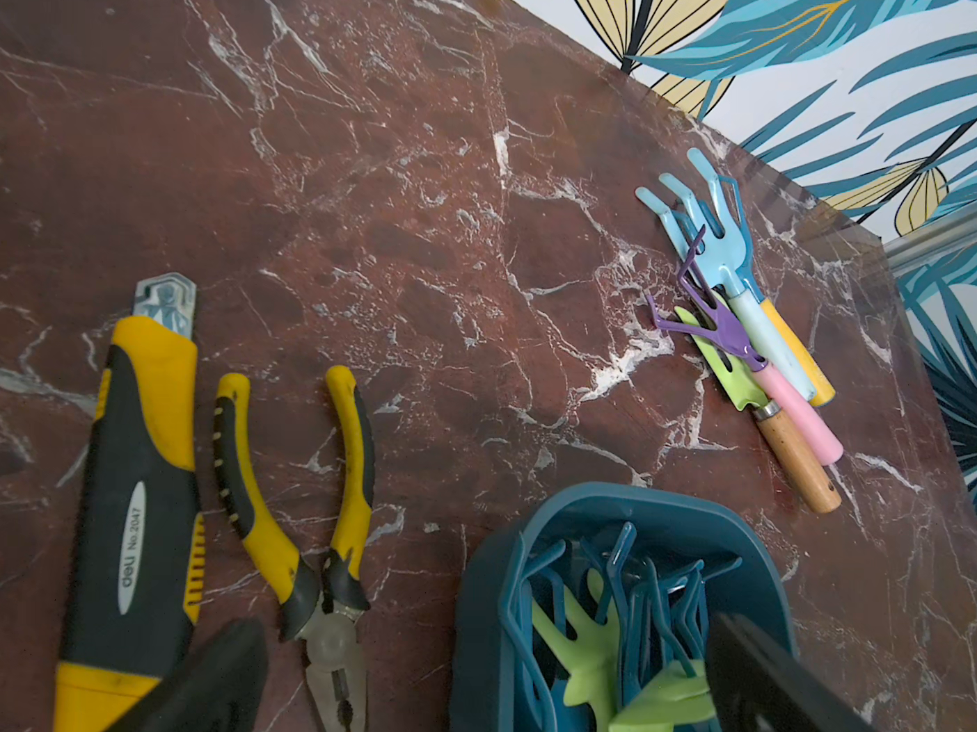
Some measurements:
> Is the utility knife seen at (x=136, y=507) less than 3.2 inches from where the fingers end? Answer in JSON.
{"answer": false}
